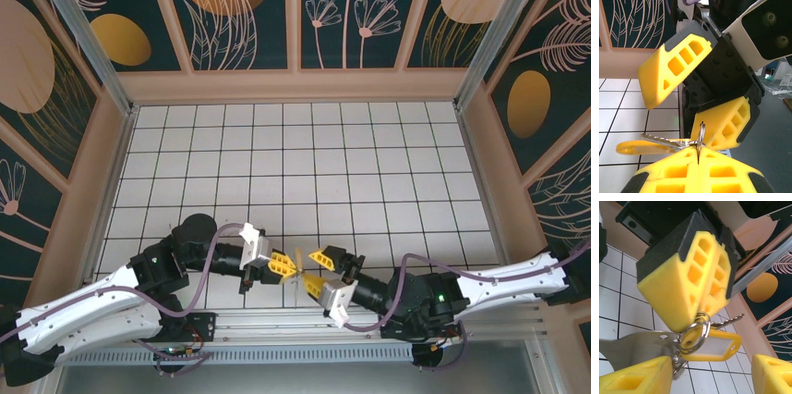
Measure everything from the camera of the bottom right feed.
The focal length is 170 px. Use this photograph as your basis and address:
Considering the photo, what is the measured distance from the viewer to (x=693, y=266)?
0.10 metres

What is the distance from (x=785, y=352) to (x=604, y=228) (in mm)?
860

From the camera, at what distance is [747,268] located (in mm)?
936

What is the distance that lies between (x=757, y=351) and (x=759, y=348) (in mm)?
20

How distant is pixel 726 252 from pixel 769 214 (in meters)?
0.04

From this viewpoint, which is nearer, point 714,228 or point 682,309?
point 682,309

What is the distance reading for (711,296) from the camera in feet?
0.37

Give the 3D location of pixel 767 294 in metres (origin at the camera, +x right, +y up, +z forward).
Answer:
(0.375, 0.015, 0.880)

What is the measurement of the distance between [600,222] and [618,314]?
20.6cm

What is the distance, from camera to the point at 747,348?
0.85 metres

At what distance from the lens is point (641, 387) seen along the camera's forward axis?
0.204ft

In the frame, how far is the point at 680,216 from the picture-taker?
12.6cm

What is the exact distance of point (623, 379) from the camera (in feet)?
0.24

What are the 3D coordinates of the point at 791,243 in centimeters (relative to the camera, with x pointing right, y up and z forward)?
(48.9, 27.4, 85.4)

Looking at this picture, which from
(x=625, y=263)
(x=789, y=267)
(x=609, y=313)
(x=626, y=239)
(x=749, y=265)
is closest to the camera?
(x=609, y=313)

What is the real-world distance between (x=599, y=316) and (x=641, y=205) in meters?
0.34

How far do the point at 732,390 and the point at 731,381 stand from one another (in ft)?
0.11

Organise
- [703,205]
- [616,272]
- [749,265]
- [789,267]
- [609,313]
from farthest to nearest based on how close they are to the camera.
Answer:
[749,265]
[789,267]
[616,272]
[609,313]
[703,205]

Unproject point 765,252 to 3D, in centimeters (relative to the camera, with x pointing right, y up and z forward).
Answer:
(36.5, 23.6, 88.6)

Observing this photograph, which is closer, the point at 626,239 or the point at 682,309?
the point at 682,309

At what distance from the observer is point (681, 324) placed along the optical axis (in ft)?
0.31

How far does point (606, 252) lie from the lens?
37.2cm

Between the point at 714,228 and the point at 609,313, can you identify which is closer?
the point at 714,228
